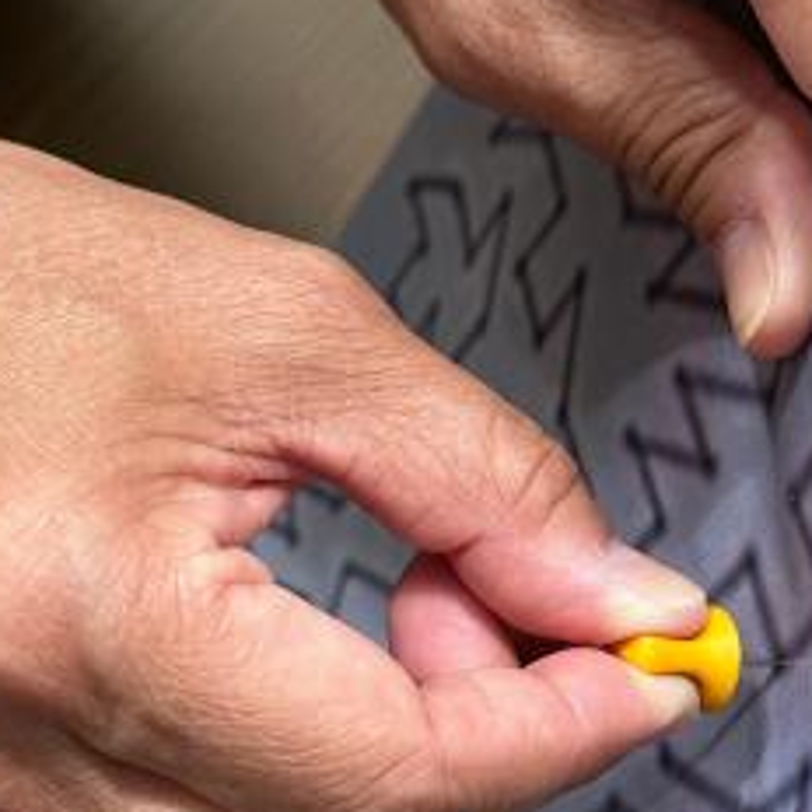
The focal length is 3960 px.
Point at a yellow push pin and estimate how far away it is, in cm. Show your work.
Location: (694, 656)
Endpoints: (614, 649), (743, 663)
Apparent size = √((743 - 614)² + (663 - 649)²) = 130 px
Physical size ≈ 1.7 cm
Depth = focal length · physical size / apparent size = 3960 · 1.7 / 130 = 51.8 cm
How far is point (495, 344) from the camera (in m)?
0.594
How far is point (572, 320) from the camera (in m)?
0.580
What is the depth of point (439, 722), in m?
0.513
